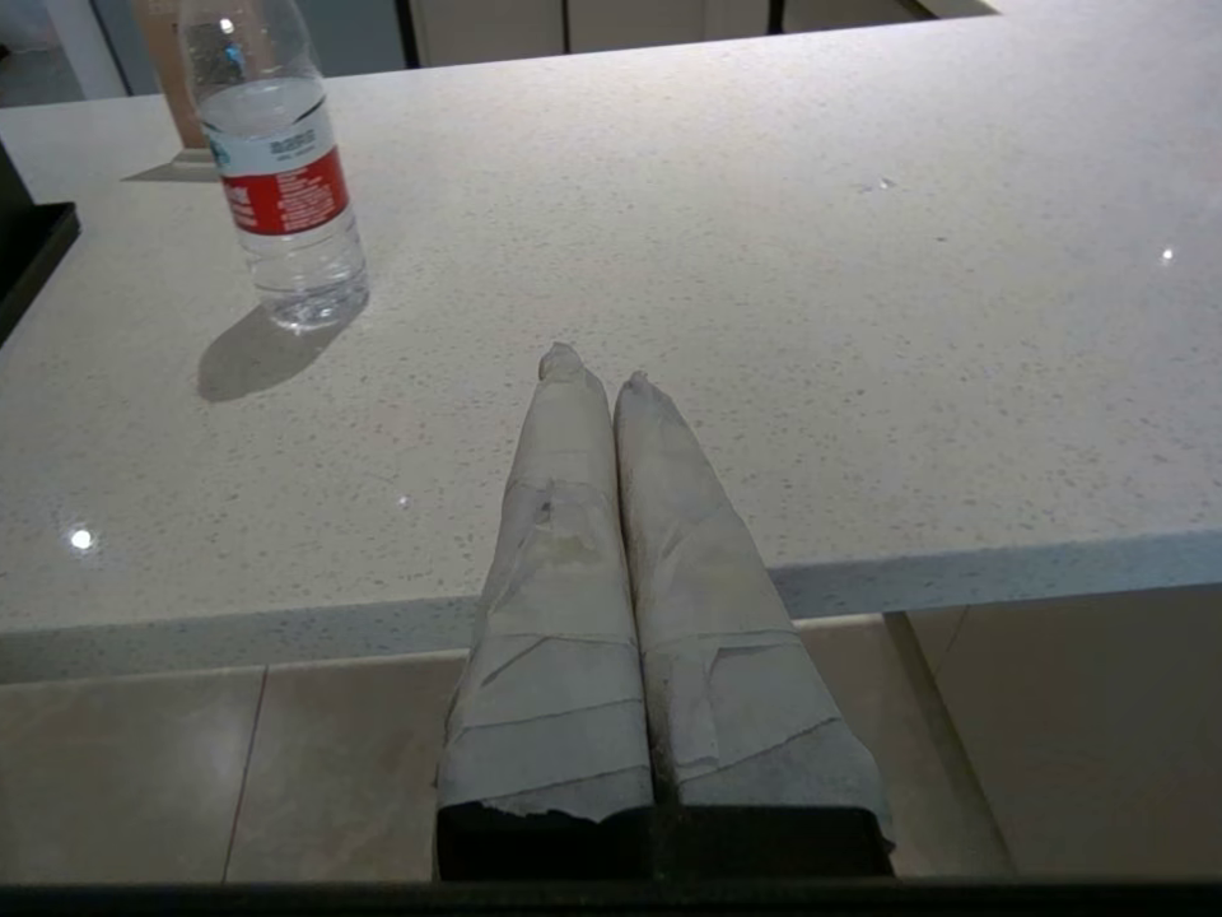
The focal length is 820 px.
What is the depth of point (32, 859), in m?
1.145
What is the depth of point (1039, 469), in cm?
35.6
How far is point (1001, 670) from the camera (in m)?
0.976
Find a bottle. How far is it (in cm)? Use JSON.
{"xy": [245, 36], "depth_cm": 37.1}
